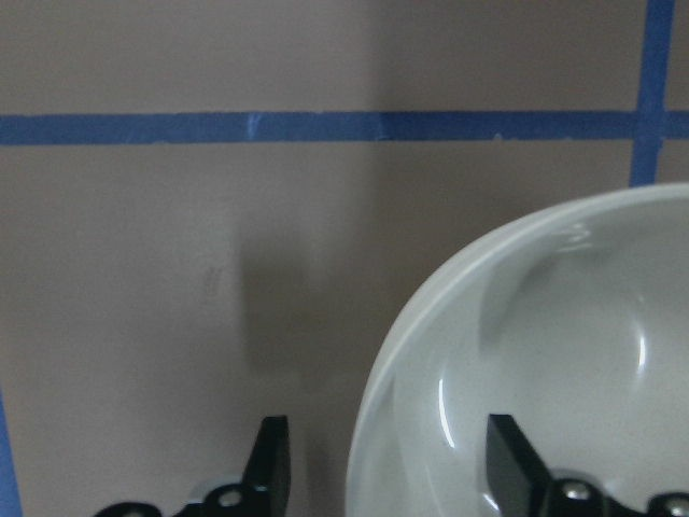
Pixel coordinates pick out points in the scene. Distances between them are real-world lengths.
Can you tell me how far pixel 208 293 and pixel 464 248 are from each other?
0.308 ft

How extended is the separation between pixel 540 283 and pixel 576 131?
5.6 cm

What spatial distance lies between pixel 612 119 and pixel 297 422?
16.0 centimetres

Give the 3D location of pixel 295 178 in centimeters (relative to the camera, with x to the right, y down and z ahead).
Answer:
(-1.8, -2.8, 17.2)

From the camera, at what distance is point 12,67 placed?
0.515 feet

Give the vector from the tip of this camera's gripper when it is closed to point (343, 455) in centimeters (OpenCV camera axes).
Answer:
(-1.4, 1.9, 3.6)

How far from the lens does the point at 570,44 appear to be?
171 millimetres

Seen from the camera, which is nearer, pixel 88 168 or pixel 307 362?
pixel 88 168

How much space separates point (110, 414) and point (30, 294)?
51mm

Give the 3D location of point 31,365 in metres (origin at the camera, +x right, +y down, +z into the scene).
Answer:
(-0.112, 0.037, 0.177)

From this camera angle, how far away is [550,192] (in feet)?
0.594

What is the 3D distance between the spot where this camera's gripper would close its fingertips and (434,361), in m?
0.036

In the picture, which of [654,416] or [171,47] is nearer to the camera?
[171,47]

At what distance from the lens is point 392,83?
0.168 metres

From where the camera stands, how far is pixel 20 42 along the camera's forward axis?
6.13 inches

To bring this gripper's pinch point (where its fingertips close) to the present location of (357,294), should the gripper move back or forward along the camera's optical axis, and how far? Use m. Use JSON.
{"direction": "forward", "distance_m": 0.023}

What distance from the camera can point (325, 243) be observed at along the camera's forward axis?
0.584ft

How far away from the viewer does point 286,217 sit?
0.573 ft

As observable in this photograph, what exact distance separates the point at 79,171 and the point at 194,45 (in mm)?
56

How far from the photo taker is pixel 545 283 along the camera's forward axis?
18.5 centimetres

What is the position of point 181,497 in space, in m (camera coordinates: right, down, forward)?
(-0.064, 0.092, 0.193)

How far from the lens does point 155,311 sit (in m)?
0.178

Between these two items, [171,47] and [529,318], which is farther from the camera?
[529,318]

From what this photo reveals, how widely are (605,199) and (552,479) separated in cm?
10.0

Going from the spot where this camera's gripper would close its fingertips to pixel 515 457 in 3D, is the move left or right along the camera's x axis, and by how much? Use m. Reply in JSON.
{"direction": "right", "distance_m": 0.030}
